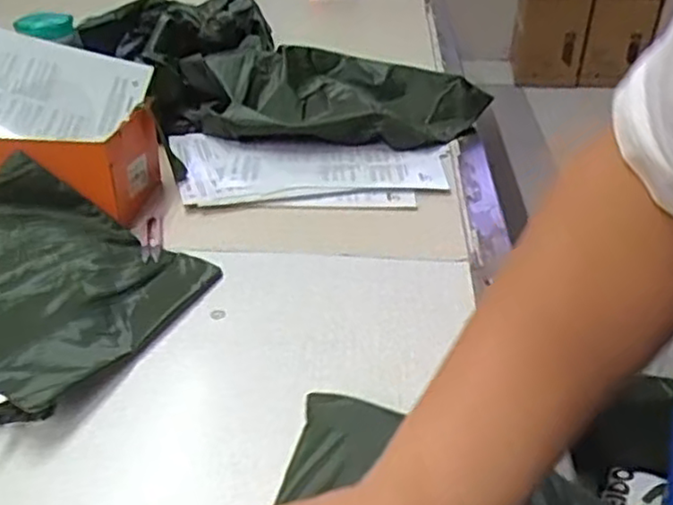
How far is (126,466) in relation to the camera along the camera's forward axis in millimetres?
512

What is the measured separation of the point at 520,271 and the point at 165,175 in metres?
0.698

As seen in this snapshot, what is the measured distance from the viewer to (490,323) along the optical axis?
1.116ft

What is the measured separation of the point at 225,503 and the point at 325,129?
0.637 m

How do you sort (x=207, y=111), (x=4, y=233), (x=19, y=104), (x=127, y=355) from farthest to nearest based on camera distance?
1. (x=207, y=111)
2. (x=19, y=104)
3. (x=4, y=233)
4. (x=127, y=355)

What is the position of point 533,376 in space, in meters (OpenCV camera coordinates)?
(0.086, 0.055, 0.321)

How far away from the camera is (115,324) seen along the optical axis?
25.00 inches

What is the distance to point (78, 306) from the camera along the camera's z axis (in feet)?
2.071

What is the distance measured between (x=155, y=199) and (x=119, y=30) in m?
0.590

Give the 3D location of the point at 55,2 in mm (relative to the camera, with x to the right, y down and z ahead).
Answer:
(-971, -867, 2378)

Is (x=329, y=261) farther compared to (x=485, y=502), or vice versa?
(x=329, y=261)

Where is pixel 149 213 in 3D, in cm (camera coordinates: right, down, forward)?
(-22.8, -4.7, 84.5)

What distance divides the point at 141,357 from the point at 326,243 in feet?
0.879

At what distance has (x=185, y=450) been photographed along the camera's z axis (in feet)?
1.745

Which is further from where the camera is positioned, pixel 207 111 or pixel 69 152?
pixel 207 111

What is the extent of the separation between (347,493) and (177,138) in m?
0.794

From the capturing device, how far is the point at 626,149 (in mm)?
326

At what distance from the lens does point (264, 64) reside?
1.121 metres

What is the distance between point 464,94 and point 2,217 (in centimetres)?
73.5

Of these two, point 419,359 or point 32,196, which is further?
point 32,196

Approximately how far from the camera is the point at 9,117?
2.908 feet

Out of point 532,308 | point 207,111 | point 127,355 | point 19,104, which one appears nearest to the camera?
point 532,308

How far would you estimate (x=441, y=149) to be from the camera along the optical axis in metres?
1.057
